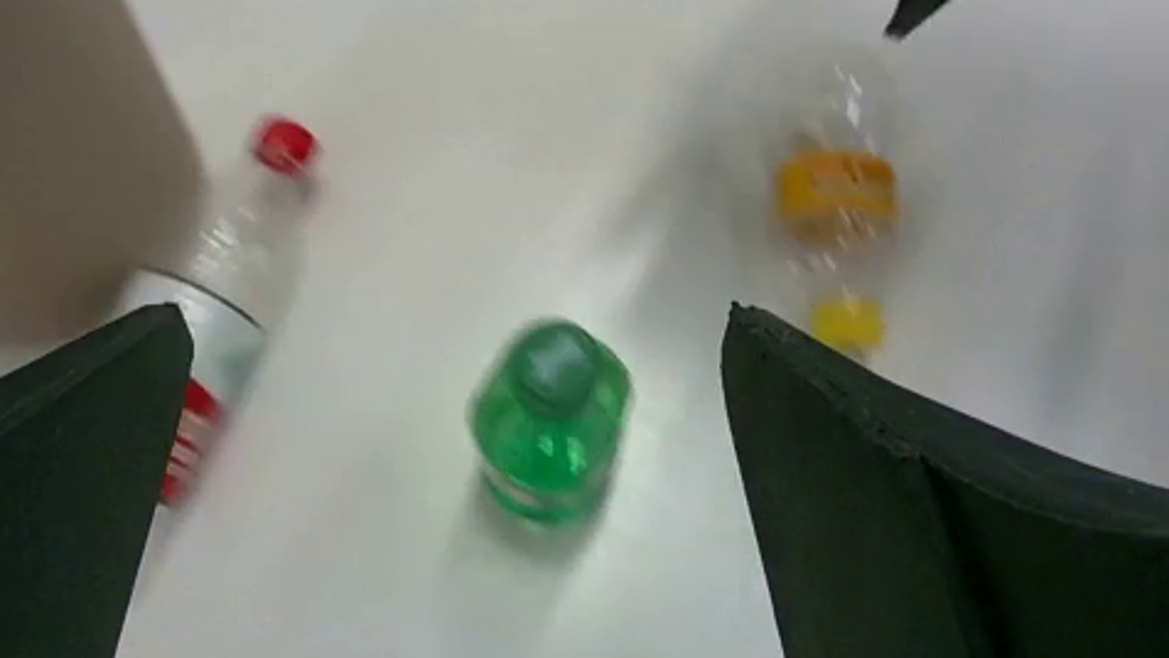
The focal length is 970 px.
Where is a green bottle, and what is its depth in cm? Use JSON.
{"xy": [546, 413], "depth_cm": 31.5}
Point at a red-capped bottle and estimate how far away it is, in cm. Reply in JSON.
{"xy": [229, 283], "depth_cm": 44.7}
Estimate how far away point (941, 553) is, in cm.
7.8
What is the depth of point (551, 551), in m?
0.434
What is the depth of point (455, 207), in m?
0.519
